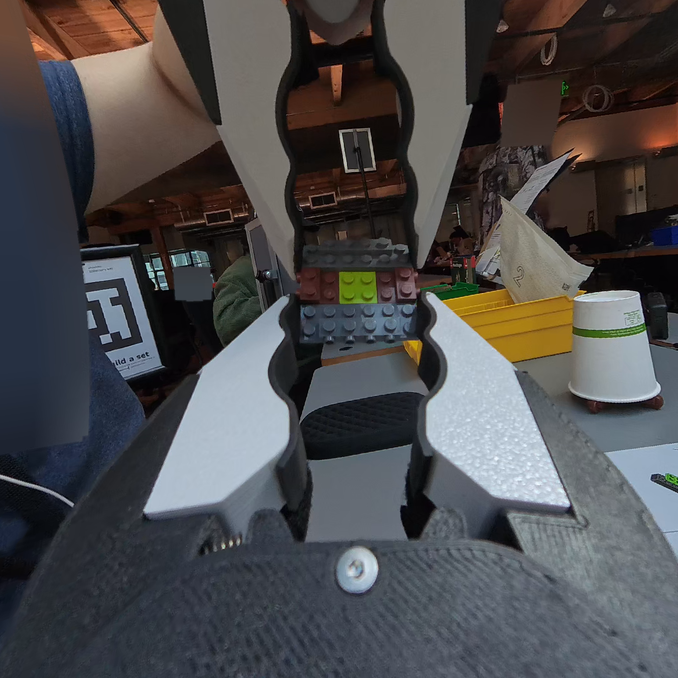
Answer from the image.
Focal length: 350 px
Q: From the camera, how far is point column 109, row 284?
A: Around 80.6 cm
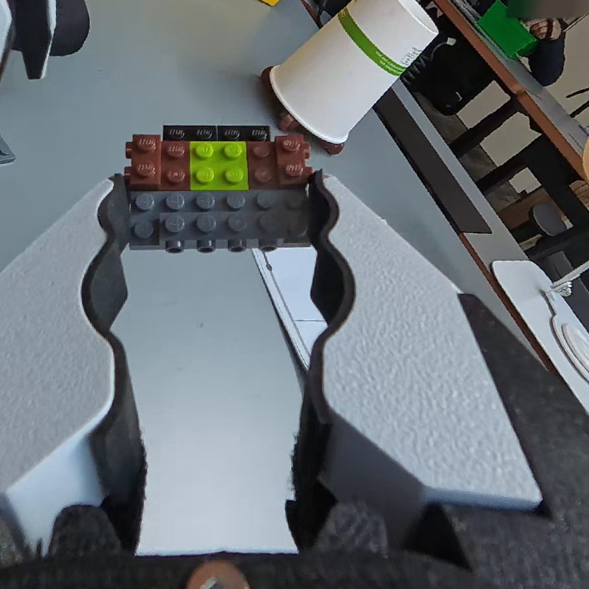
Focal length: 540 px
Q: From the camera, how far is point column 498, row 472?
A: Around 7.2 cm
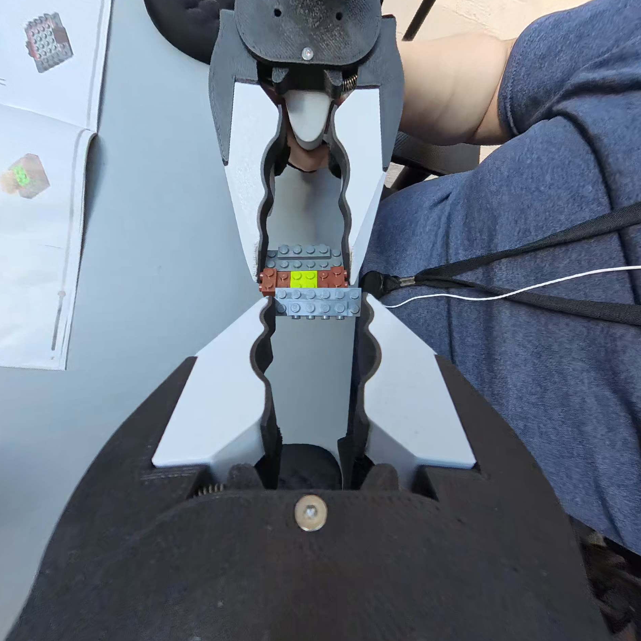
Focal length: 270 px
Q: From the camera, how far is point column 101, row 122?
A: Around 22.1 cm
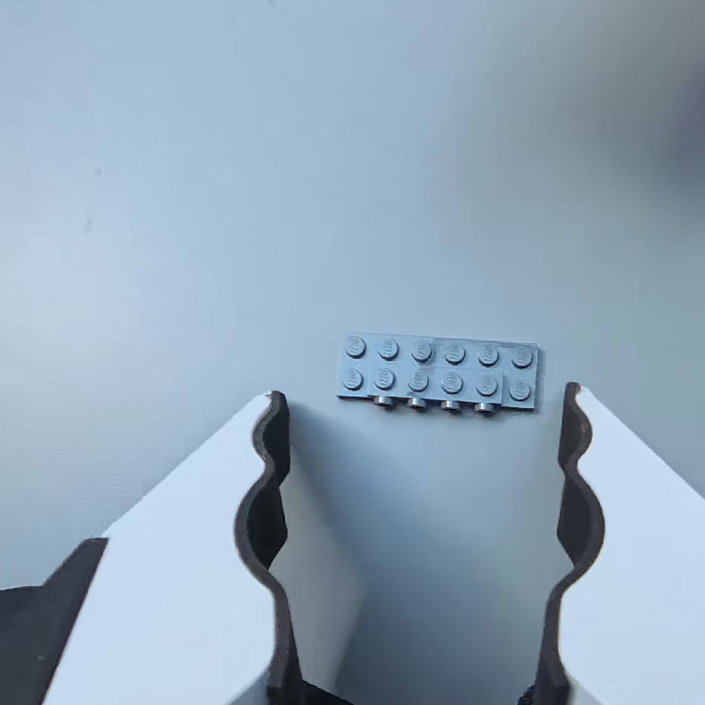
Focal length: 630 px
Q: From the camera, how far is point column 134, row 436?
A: Around 16.5 cm
